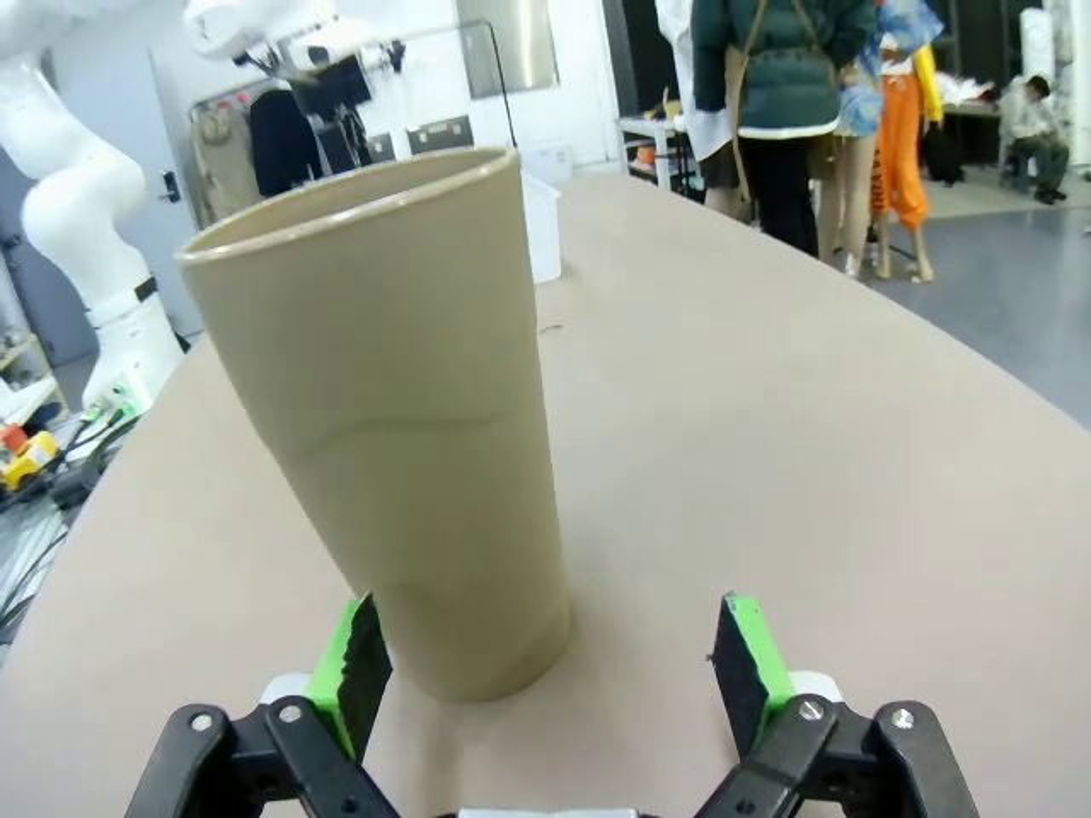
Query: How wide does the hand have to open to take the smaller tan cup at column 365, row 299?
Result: I'd estimate 0.070 m.
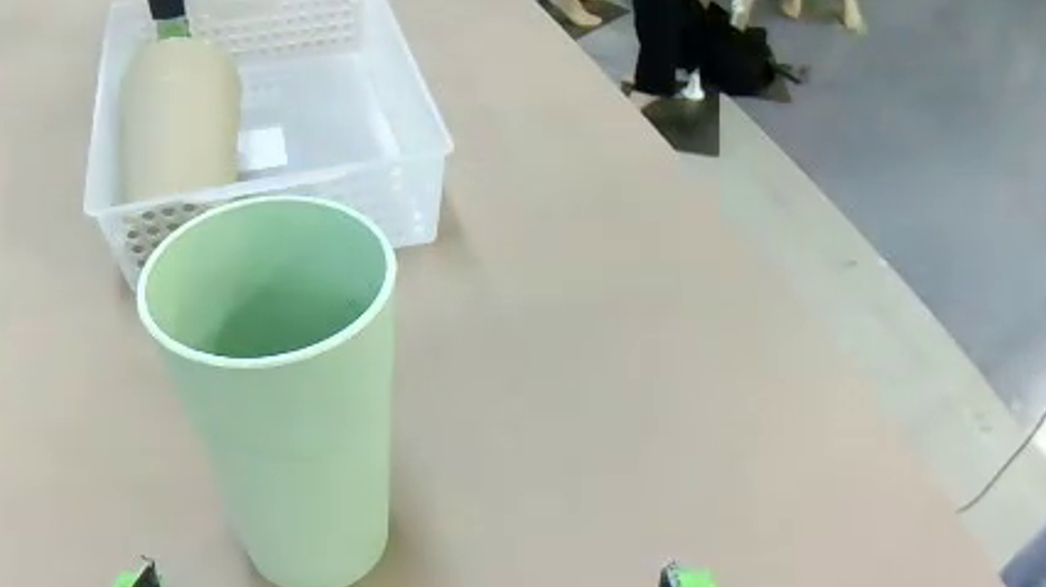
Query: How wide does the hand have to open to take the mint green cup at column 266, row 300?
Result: I'd estimate 0.073 m.
